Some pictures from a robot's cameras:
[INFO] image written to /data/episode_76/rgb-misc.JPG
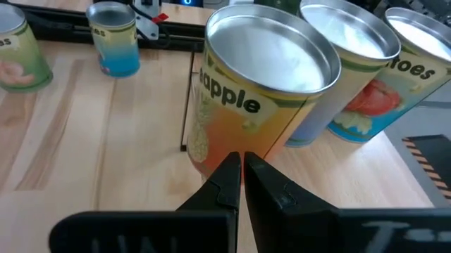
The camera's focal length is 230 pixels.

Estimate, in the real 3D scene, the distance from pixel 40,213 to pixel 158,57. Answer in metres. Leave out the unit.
0.313
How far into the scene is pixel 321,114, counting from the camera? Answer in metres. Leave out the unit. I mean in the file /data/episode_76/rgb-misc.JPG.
0.171
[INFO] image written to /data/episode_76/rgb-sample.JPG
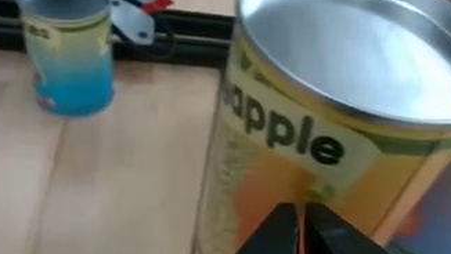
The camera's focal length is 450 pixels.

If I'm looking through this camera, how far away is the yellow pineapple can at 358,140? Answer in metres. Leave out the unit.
0.099
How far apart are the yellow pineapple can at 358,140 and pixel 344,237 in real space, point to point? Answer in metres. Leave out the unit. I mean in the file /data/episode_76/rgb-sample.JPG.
0.025
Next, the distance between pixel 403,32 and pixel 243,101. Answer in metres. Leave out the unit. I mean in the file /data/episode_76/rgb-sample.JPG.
0.052
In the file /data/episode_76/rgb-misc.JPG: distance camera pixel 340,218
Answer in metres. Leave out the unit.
0.035
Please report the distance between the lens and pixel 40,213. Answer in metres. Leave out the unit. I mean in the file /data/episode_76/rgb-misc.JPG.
0.255
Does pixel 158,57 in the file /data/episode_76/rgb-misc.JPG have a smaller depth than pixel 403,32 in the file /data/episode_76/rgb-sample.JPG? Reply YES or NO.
NO.
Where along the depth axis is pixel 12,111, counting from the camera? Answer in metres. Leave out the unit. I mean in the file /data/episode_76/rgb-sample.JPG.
0.403
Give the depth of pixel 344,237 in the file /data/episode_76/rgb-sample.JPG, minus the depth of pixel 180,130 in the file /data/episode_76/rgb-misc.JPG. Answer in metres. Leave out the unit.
-0.278
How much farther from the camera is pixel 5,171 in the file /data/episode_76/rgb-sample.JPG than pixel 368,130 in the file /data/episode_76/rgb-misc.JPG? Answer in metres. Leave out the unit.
0.150
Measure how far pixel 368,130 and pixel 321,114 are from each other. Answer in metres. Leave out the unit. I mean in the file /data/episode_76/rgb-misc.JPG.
0.070
